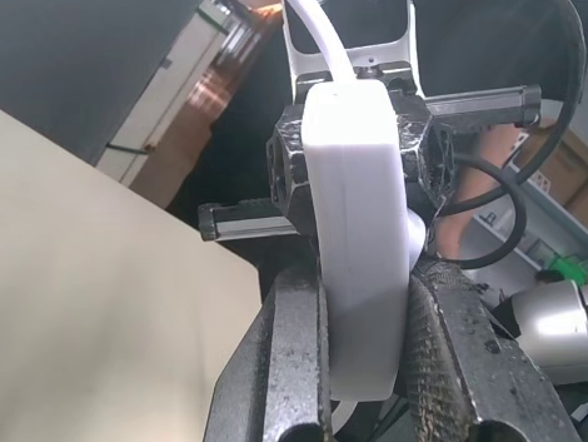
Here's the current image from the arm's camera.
Give the depth of the switch @ (358, 249) relative to the camera.
about 7.8cm
Please give distance of the spot at (380, 326) from the switch @ (358, 249).
about 1.5cm
What's the range from the camera to the spot at (339, 168)?
about 7.3cm
What's the range from the camera to the spot at (380, 326)?
about 8.4cm
The spot at (557, 342): more than 58cm from the lens or not? (yes/no)
no
the spot at (365, 386) or the spot at (444, 356) nearer to camera
the spot at (444, 356)
What's the camera depth reading for the spot at (223, 208)?
about 17.3cm
